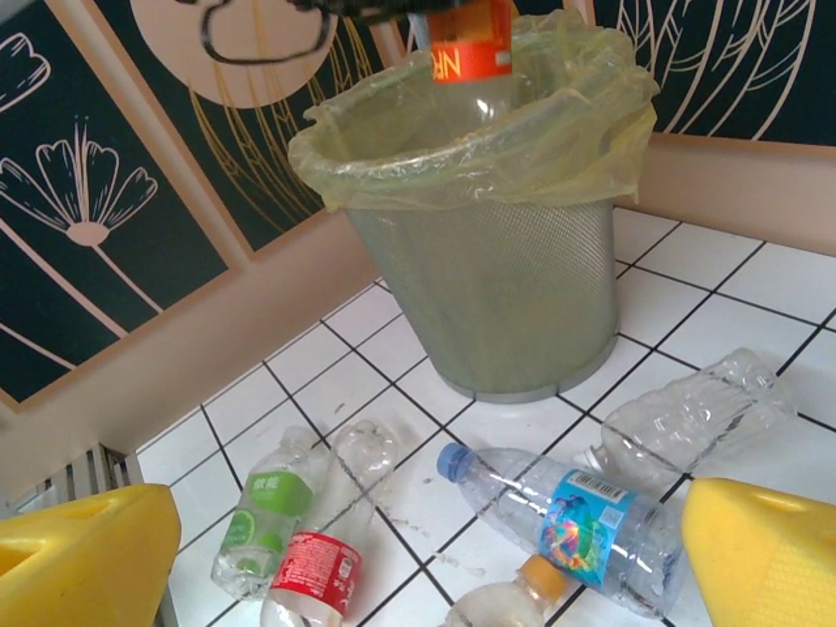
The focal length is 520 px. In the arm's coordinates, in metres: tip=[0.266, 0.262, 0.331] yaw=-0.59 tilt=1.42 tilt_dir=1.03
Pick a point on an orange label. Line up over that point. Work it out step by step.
Orange label: at (470, 50)
Where the gripper would land: below the image
Gap right in the image ≈ 0.040 m
Gap up in the image ≈ 0.324 m
Image right, in the arm's axes = (cos(yaw), sin(yaw)) = (cos(-0.59), sin(-0.59)) = (0.831, -0.556)
Image up, in the arm's axes = (-sin(yaw), cos(yaw)) = (0.556, 0.831)
Move = gap right * image right + gap up * image up = 0.040 * (0.831, -0.556) + 0.324 * (0.556, 0.831) = (0.213, 0.247) m
New position = tip + move = (0.266, 0.262) + (0.213, 0.247) = (0.479, 0.509) m
Length of the move = sqrt(0.213^2 + 0.247^2) = 0.326 m
Already lined up (within 0.02 m)? 0.326 >= 0.02, so no
